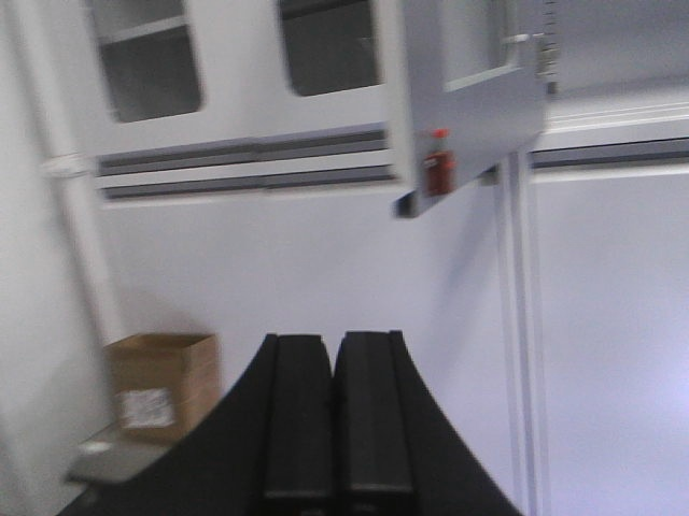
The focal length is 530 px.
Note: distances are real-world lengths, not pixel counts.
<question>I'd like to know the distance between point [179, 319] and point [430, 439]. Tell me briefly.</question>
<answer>Just about 1.29 metres.</answer>
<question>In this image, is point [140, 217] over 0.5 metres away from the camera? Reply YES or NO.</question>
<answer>YES.</answer>
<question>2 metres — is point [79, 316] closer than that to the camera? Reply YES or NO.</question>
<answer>YES.</answer>
